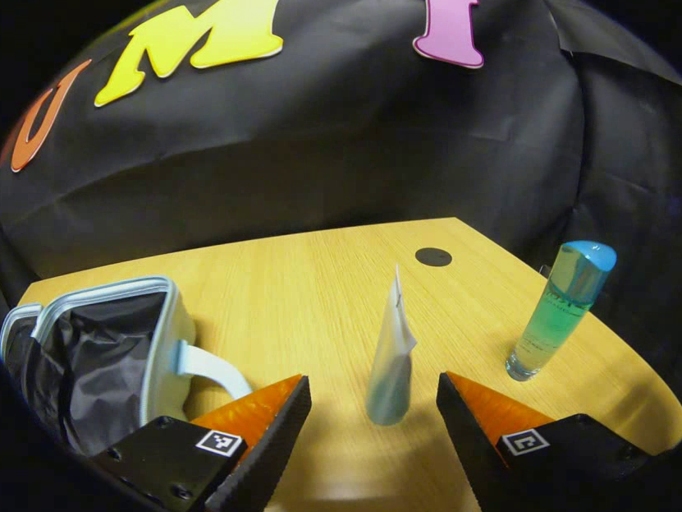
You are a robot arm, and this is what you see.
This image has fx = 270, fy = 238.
The camera sees the spot at pixel (174, 357) at a depth of 0.156 m.
How much farther the spot at pixel (600, 305) is than the tabletop near (317, 299) from the camera: 0.086 m.
The photo places the spot at pixel (394, 432) at a depth of 0.143 m.
The estimated depth of the spot at pixel (477, 154) from the camera is 0.394 m.
